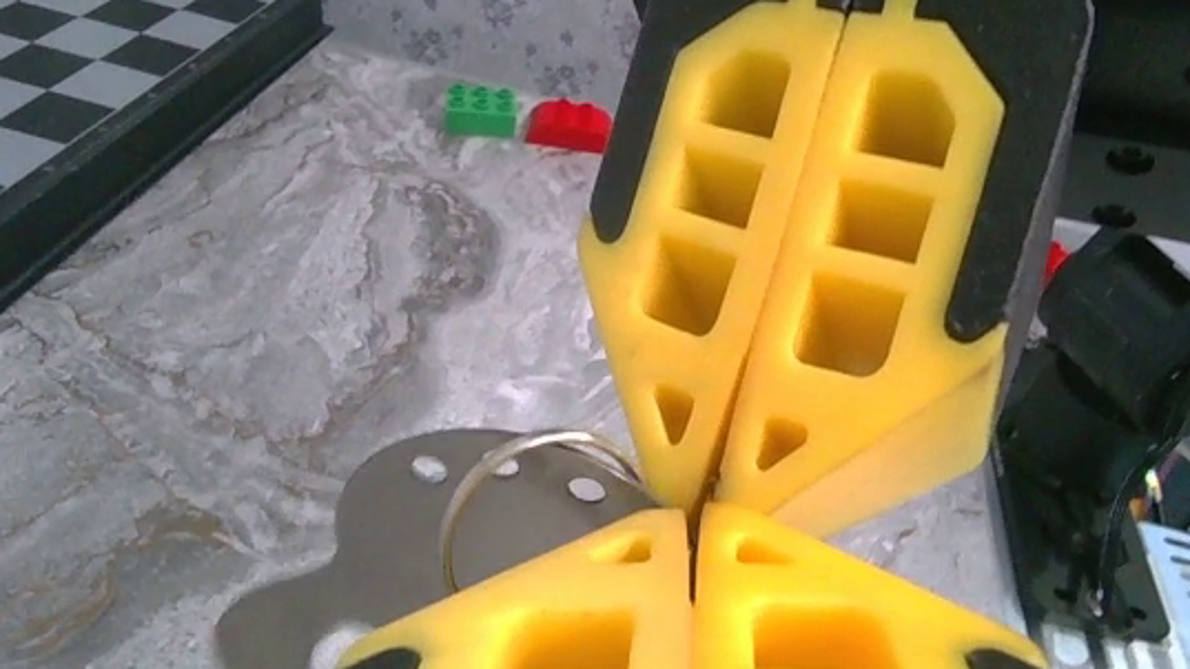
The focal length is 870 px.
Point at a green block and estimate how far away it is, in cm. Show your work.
Location: (475, 111)
Edges: (446, 107), (517, 113)
Size in pixels = √((517 − 446)² + (113 − 107)²) = 71 px
Actual size ≈ 4.8 cm
Depth = focal length × actual size ÷ size in pixels = 870 × 4.8 ÷ 71 = 58.8 cm
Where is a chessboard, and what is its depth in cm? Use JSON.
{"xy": [111, 45], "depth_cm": 51.8}
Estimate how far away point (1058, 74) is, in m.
0.09
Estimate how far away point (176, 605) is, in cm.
32.1
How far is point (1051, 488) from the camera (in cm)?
44.1
